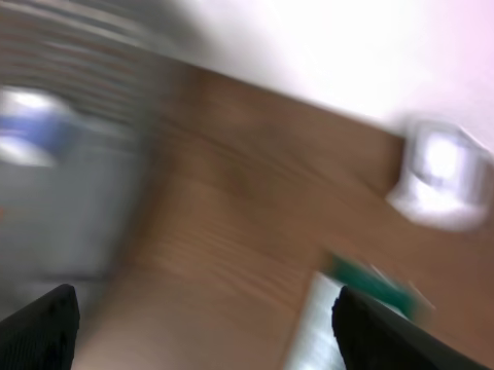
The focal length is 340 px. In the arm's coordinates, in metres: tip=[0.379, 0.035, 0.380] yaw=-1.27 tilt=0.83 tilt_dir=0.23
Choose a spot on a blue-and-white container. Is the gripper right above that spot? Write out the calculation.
Blue-and-white container: pixel (23, 130)
Going straight down, the gripper lands at: (179, 313)
Offset right in the picture ≈ -0.212 m
Offset up in the picture ≈ 0.220 m
Picture right, in the arm's axes = (cos(yaw), sin(yaw)) = (cos(-1.27), sin(-1.27)) = (0.296, -0.955)
Picture up, in the arm's axes = (-sin(yaw), cos(yaw)) = (0.955, 0.296)
Move = offset right · picture right + offset up · picture up = -0.212 · (0.296, -0.955) + 0.220 · (0.955, 0.296) = (0.147, 0.268) m
New position = tip + move = (0.379, 0.035) + (0.147, 0.268) = (0.526, 0.303) m
Length of the move = √(0.147² + 0.268²) = 0.306 m
Lined up (within 0.02 m)? 0.306 ≥ 0.02, so no
